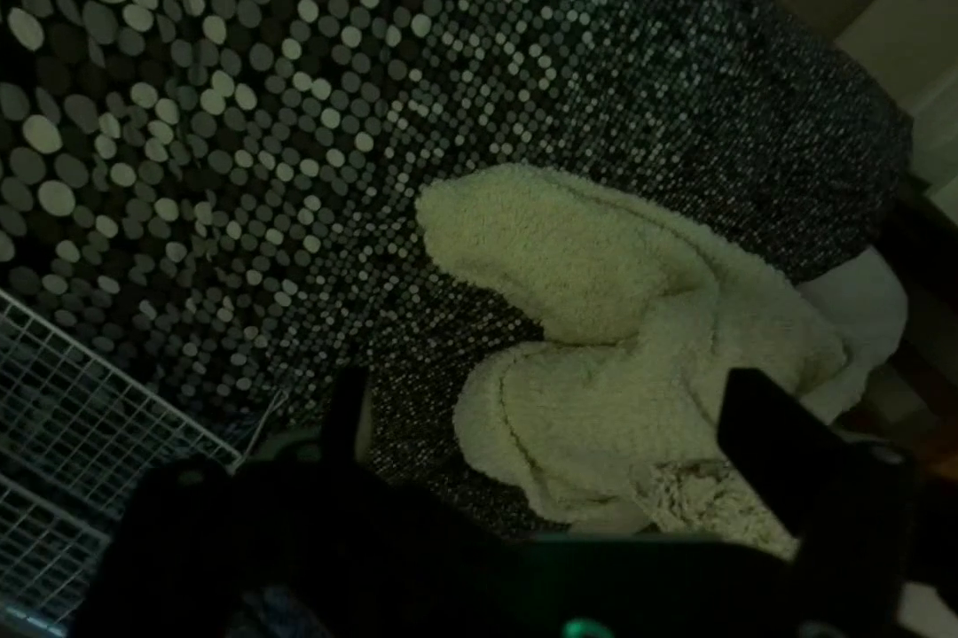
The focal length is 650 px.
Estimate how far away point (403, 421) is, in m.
0.869
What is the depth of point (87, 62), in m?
0.746
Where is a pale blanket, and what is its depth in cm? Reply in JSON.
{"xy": [662, 308], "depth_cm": 67.9}
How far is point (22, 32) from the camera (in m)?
0.738
